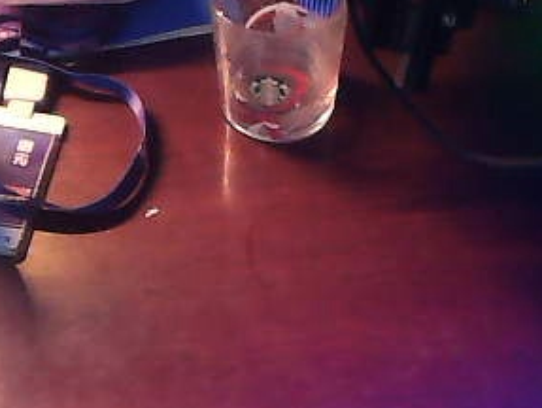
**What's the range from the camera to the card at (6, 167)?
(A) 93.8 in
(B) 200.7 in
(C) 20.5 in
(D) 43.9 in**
C

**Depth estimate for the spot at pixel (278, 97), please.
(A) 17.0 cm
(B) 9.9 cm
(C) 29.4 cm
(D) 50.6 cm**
D

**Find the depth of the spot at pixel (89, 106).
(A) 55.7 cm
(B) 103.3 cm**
A

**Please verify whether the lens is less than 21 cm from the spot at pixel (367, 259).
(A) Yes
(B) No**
B

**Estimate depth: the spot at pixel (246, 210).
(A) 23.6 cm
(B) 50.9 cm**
B

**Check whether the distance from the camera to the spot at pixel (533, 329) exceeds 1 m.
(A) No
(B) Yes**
A

